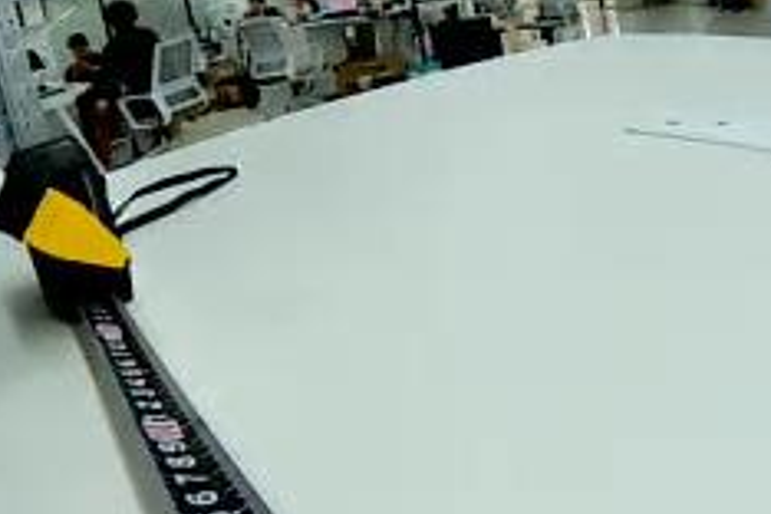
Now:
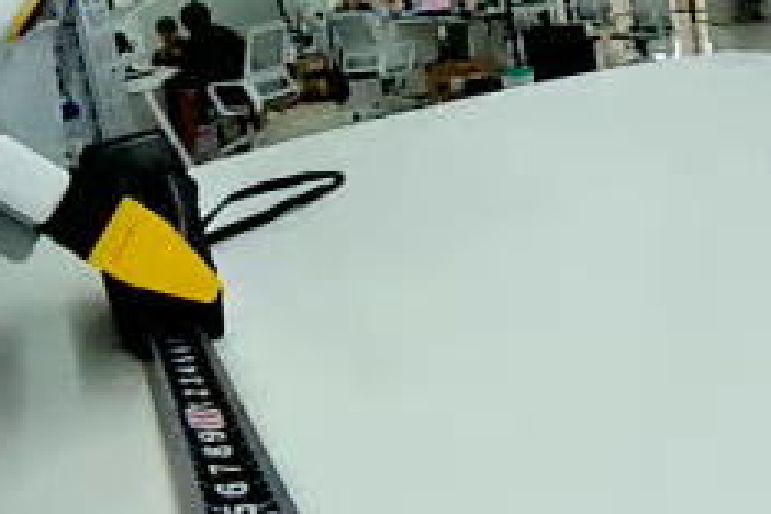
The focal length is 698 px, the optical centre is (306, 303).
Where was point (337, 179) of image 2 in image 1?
[232, 172]
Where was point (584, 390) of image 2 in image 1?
[419, 318]
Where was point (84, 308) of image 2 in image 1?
[20, 295]
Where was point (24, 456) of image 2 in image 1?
out of view
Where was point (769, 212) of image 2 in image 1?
[607, 174]
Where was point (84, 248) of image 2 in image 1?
[18, 232]
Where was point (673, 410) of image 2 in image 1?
[488, 326]
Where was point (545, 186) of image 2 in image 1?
[414, 168]
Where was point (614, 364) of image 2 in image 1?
[445, 298]
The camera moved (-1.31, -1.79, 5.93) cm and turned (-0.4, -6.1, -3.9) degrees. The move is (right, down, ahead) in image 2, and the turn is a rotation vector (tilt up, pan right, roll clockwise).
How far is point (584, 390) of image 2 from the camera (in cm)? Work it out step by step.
Same point in image 1: (419, 318)
Lens distortion: too large to triangulate
Estimated depth ≈ 19.2 cm
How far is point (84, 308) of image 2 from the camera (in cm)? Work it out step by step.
Same point in image 1: (20, 295)
Lens distortion: too large to triangulate
Estimated depth ≈ 34.8 cm
